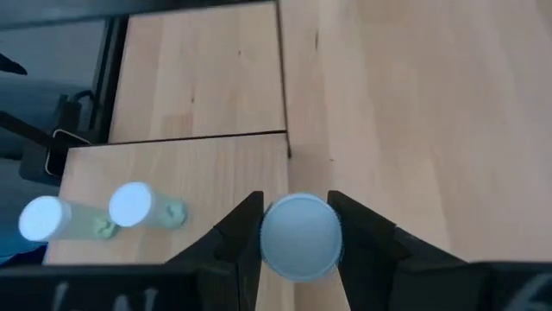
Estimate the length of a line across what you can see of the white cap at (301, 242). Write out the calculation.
Real size ≈ 2.7 cm
Edges: (301, 193), (301, 281)
Size in the image = 281 - 193 = 88 px
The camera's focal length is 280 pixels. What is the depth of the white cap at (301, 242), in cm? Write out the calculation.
Distance from the camera = focal length × real size / size in the image = 280 × 2.7 / 88 = 8.6 cm
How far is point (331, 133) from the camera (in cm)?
28.0
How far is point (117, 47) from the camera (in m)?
0.342
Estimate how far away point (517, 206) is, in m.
0.241
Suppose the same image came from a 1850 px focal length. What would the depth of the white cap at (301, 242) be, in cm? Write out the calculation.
Distance from the camera = focal length × real size / size in the image = 1850 × 2.7 / 88 = 56.8 cm
